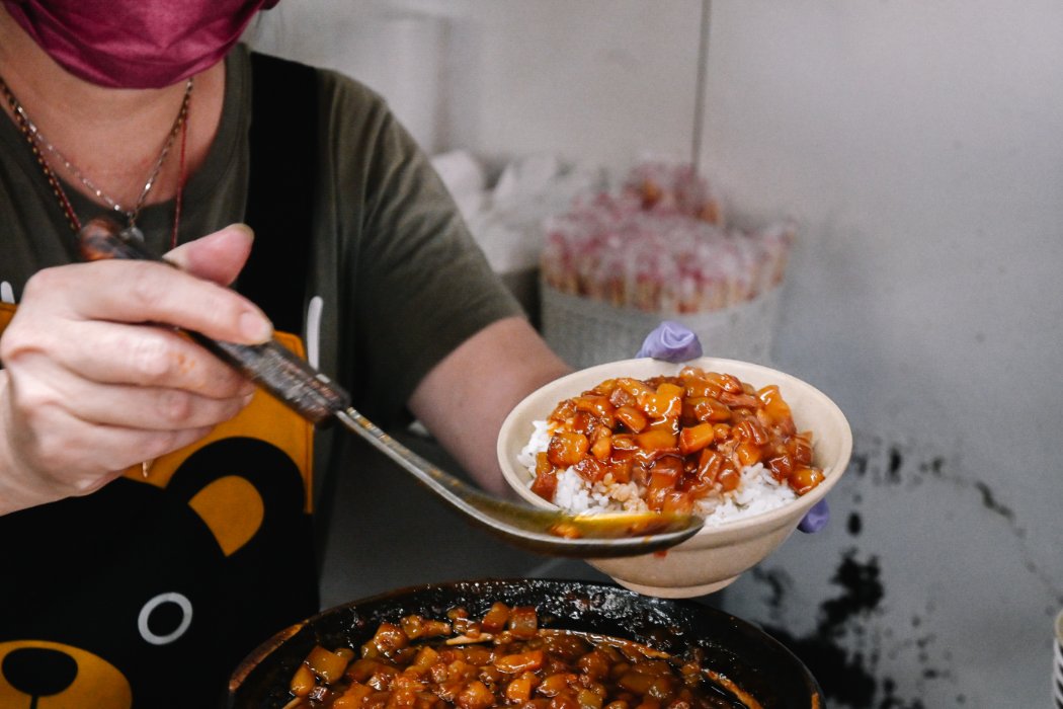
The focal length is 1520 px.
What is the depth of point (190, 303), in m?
0.544
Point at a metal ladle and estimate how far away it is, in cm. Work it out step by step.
Location: (443, 485)
Opposite edges: (78, 242), (660, 549)
Span in the image = sqrt((660 - 78)^2 + (549 - 242)^2) = 658 px
Physical span: about 25.3 cm
Depth = focal length * physical span / span in the image = 1520 * 25.3 / 658 = 58.4 cm
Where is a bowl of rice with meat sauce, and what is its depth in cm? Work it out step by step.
Location: (679, 459)
Opposite edges: (497, 447), (842, 472)
Span in the image = sqrt((842 - 497)^2 + (472 - 447)^2) = 346 px
Physical span: about 14.4 cm
Depth = focal length * physical span / span in the image = 1520 * 14.4 / 346 = 63.3 cm
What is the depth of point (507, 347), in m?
0.823
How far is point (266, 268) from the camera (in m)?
0.789
